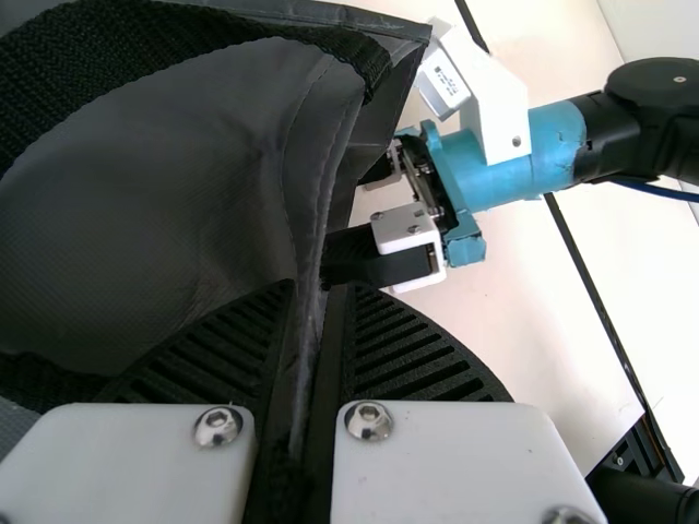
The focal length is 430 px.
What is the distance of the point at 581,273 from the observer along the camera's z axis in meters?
0.49

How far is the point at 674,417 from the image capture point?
520mm

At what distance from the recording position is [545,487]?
6.0 centimetres

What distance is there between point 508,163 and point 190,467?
0.743 ft

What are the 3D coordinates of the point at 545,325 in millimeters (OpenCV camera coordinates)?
(206, 74, 445)

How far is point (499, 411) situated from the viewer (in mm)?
72

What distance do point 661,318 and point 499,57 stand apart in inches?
15.61

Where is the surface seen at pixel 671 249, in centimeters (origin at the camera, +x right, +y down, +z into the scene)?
(45.8, -0.8, 60.0)

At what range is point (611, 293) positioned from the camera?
0.51m

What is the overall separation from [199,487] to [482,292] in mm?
385

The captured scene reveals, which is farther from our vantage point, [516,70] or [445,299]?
[516,70]

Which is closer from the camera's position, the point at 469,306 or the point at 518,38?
the point at 469,306

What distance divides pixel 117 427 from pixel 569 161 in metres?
0.25

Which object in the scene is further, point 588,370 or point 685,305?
point 685,305

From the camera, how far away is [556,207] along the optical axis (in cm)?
49.7

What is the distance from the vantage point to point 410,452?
0.214 ft

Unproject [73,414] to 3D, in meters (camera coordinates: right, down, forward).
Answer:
(-0.046, 0.027, 0.070)

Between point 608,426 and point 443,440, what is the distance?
1.640 feet

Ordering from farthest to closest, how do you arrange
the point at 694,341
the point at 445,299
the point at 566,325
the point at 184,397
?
1. the point at 694,341
2. the point at 566,325
3. the point at 445,299
4. the point at 184,397

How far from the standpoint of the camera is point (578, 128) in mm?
236

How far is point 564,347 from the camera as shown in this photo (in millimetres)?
452

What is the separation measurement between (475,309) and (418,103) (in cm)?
21.2

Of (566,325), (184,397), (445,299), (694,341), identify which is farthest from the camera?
(694,341)
